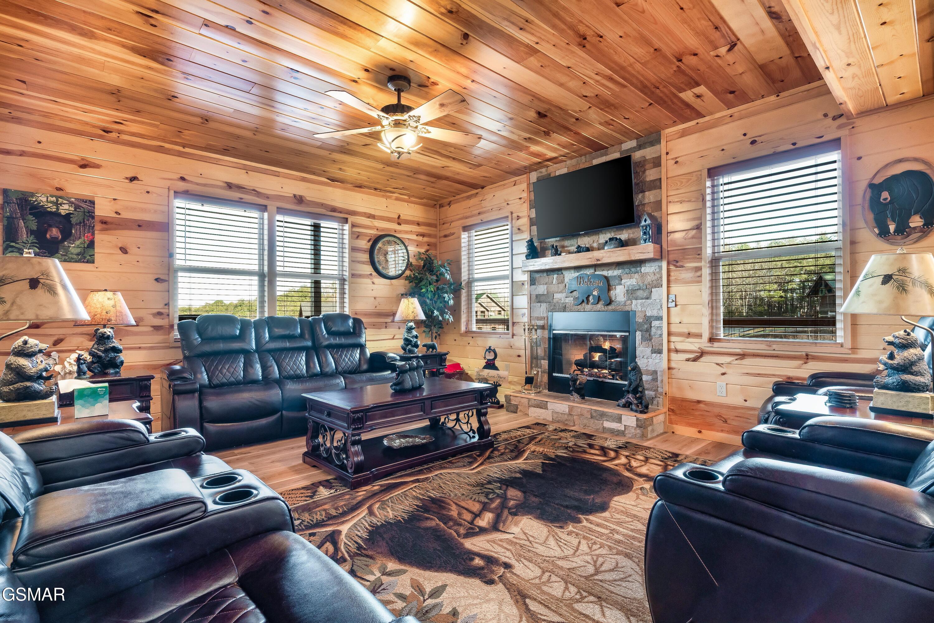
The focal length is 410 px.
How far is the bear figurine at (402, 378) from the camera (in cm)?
333.0
